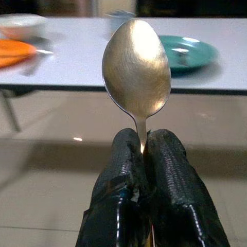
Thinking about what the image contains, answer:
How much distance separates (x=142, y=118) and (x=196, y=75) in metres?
0.343

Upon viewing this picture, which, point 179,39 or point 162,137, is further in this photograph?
point 179,39

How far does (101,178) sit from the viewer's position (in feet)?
0.218

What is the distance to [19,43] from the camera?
1.830ft

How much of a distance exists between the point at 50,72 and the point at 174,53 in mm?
285

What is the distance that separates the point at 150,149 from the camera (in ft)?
0.275

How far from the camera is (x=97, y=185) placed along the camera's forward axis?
0.065m

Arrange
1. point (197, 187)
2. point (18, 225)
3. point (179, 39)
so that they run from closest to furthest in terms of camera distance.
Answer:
point (197, 187)
point (179, 39)
point (18, 225)

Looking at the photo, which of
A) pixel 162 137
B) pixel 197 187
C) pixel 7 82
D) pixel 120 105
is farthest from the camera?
pixel 7 82

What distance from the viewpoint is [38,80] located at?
1.360 feet

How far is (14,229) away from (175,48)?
0.898 metres

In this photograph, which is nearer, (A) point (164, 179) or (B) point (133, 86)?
(A) point (164, 179)

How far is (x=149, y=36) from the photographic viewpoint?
111 mm

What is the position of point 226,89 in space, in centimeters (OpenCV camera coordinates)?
(18.4, -6.0, 37.0)

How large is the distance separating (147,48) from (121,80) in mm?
23

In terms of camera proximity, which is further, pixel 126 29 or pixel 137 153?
pixel 126 29

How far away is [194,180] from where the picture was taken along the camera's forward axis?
0.205ft

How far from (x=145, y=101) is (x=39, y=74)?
386 millimetres

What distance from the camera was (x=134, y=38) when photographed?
109 millimetres

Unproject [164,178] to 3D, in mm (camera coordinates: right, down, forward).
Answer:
(12, 17, 64)

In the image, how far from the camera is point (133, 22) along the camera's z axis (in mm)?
116

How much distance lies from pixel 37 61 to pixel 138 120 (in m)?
0.459

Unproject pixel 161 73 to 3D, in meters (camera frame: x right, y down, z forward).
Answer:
(0.020, -0.026, 0.111)
